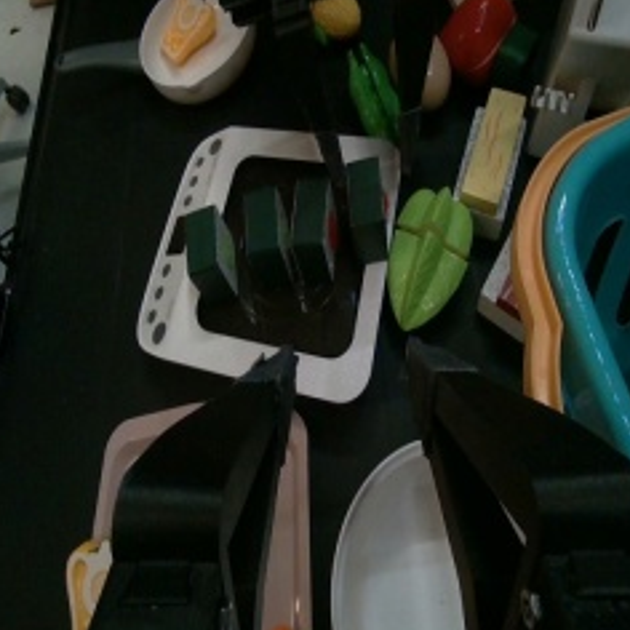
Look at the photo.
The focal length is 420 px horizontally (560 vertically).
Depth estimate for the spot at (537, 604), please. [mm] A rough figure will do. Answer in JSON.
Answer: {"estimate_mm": 76}
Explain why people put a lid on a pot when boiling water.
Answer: A lid traps heat so the water boils faster.
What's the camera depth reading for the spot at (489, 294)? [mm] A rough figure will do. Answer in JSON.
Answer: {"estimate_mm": 258}
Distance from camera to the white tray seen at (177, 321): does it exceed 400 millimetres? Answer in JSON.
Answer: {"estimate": false}
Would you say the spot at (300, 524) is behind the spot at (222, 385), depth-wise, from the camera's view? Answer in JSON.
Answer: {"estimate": false}
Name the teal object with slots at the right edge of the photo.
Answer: A plastic basket
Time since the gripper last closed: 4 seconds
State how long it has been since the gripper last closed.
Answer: 4 seconds
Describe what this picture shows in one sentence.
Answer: A robot gripper reaches over a dark table holding toy food, a white-rimmed tray with dark green blocks, other dishes and a teal basket.
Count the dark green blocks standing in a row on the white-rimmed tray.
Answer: There are four dark green blocks.
